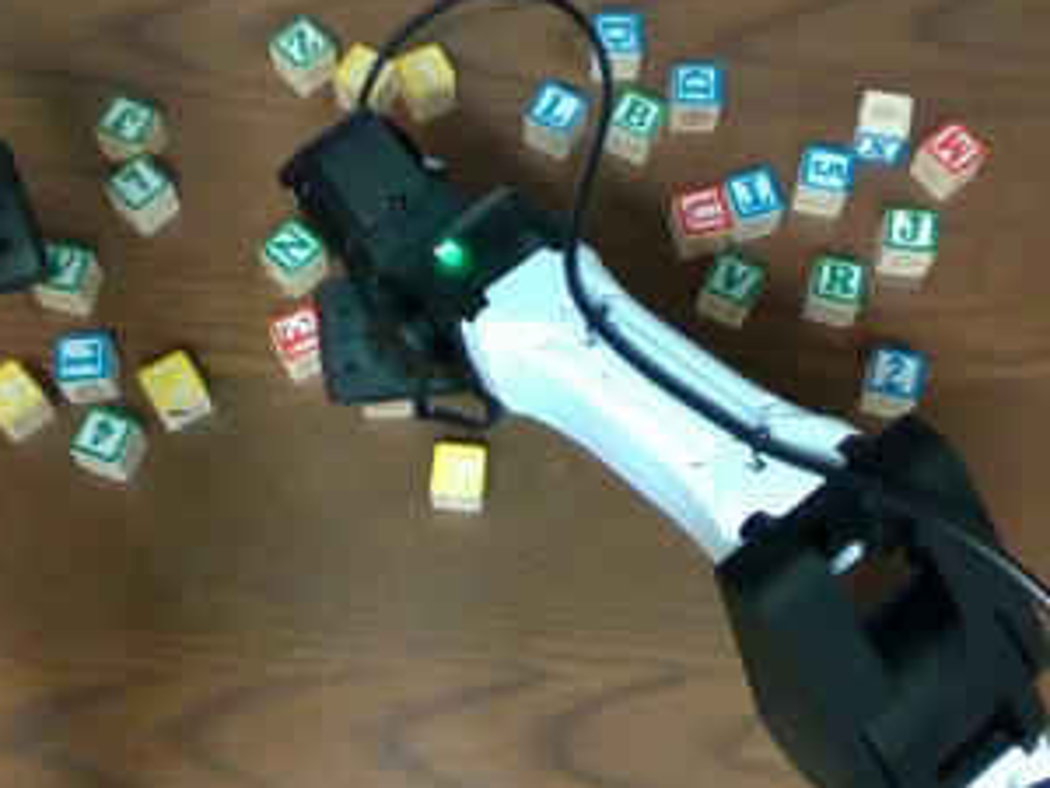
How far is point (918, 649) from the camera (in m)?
0.565
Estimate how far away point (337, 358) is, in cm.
84.5
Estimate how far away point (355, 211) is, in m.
0.732
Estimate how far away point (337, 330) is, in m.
0.845
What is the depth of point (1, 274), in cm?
71.1
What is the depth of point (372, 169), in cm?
72.8
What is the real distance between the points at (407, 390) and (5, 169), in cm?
24.1
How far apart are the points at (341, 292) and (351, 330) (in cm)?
2.1
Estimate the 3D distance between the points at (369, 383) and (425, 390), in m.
0.030
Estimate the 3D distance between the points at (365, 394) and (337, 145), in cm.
16.2
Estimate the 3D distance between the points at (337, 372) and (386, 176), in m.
0.145
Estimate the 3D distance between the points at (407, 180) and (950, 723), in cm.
34.3
